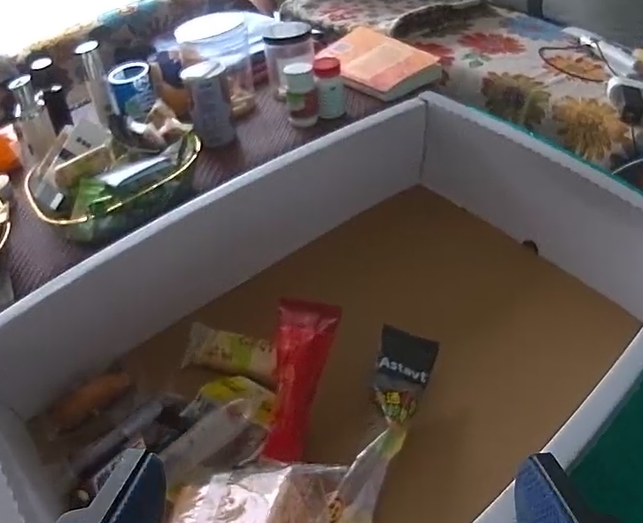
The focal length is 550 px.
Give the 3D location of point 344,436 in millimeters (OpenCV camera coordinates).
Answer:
(16, 121, 367)

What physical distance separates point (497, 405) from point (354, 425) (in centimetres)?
10.6

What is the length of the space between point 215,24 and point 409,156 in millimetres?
475

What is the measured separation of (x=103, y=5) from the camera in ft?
8.832

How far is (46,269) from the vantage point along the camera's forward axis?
0.644 meters

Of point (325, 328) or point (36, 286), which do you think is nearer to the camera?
point (325, 328)

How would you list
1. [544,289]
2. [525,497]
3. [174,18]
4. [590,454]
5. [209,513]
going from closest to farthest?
[525,497] → [209,513] → [590,454] → [544,289] → [174,18]

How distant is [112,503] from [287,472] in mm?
198

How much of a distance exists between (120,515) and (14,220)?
0.769 meters

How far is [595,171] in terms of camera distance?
41.1cm

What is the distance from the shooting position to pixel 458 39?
1.103m

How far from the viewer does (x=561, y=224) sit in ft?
1.475

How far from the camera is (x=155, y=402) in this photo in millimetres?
382

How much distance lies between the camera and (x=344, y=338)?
43.3 centimetres

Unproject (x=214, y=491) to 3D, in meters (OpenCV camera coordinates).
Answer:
(-0.060, 0.127, 0.281)

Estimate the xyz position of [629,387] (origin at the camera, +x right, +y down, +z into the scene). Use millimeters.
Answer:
(172, 67, 266)

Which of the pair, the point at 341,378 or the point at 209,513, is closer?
the point at 209,513

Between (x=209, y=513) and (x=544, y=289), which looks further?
(x=544, y=289)

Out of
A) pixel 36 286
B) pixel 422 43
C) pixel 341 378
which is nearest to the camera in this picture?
pixel 341 378

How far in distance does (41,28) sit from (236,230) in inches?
111.50

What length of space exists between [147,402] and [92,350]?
0.223ft

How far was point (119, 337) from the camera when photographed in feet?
1.382

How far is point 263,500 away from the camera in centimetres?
26.1
